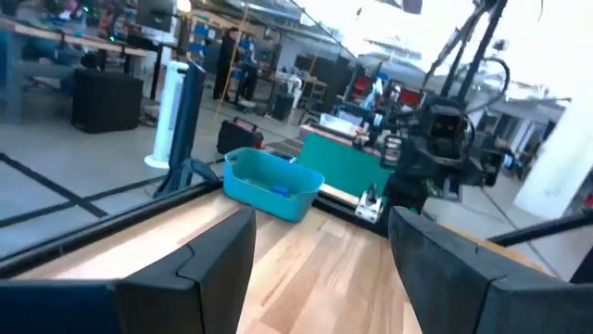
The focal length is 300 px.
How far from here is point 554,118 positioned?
137.91 inches

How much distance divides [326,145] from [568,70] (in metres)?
3.589

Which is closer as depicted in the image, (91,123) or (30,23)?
(30,23)

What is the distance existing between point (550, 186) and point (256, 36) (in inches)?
171.28

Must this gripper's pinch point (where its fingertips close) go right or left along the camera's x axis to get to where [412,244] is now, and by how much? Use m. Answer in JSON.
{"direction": "right", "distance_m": 0.024}

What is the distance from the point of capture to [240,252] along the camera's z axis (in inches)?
3.30

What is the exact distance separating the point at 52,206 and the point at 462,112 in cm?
218.4

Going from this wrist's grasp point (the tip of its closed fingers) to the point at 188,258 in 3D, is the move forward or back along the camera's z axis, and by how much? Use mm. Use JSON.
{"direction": "back", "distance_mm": 43}

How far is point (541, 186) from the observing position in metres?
3.293

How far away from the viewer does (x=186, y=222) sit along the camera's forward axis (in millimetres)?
506

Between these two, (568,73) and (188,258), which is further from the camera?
(568,73)

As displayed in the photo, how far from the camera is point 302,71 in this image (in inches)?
178.37

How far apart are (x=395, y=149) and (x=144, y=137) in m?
3.340

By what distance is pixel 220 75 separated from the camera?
4649 mm

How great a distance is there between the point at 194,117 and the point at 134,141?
1.341 m

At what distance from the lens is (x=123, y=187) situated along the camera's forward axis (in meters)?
2.193

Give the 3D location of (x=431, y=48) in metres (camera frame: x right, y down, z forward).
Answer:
(1.703, -1.549, 3.822)

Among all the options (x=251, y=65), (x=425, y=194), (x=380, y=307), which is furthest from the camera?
(x=251, y=65)

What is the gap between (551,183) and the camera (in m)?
3.241

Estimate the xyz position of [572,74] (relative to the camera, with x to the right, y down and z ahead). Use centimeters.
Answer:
(316.9, -109.9, 344.2)

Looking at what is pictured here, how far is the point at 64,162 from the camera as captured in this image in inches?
89.77

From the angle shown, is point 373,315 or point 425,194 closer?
point 373,315

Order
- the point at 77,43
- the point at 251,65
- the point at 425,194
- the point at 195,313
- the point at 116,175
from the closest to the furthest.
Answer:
the point at 195,313 → the point at 425,194 → the point at 116,175 → the point at 77,43 → the point at 251,65

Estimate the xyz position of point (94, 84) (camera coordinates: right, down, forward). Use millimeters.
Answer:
(-1922, -797, 2796)

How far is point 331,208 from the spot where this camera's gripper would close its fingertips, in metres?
0.603

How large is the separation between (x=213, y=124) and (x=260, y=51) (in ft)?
4.699

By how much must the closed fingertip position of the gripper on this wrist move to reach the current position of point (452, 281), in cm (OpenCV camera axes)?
(2.6, 0.7, -3.9)
